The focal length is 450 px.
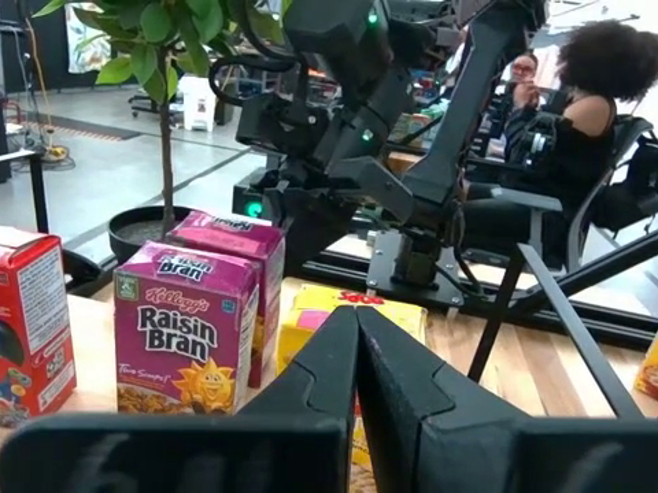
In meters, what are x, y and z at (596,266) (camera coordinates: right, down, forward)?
(0.325, 0.024, 0.543)

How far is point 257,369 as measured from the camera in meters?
0.321

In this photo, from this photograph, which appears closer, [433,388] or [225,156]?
[433,388]

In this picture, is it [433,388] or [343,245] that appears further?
[343,245]

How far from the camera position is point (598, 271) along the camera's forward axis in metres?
0.543

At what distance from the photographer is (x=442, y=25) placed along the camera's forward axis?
0.382 m

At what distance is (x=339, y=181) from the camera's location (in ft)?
0.980

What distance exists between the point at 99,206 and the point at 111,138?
1956mm

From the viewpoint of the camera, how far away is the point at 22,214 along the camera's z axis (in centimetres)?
266.7

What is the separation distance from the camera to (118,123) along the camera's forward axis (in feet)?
16.634

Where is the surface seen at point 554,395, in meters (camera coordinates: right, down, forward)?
(0.235, 0.155, 0.464)

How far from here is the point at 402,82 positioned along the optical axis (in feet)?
1.223

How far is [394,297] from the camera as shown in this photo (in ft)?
1.906

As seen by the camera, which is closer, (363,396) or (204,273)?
(363,396)

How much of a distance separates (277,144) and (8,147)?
3.909 meters

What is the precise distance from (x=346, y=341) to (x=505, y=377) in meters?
0.453

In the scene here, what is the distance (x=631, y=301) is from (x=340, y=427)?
779mm

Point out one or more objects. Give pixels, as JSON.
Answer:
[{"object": "seated person", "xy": [590, 123]}]
